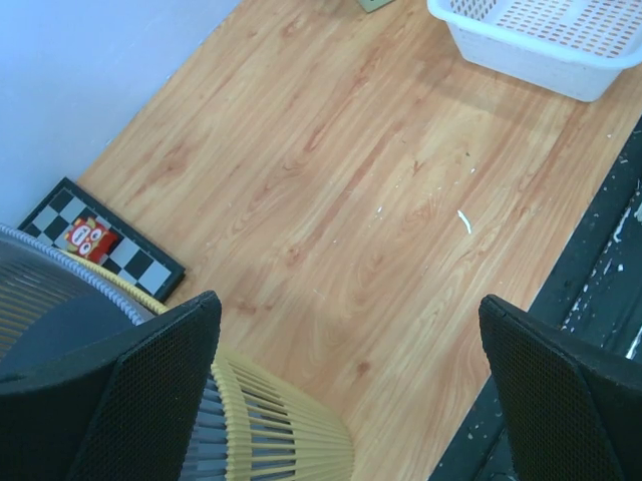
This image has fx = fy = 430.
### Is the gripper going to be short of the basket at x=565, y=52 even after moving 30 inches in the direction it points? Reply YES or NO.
NO

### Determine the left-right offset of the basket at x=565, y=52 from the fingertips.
8.8 inches to the right

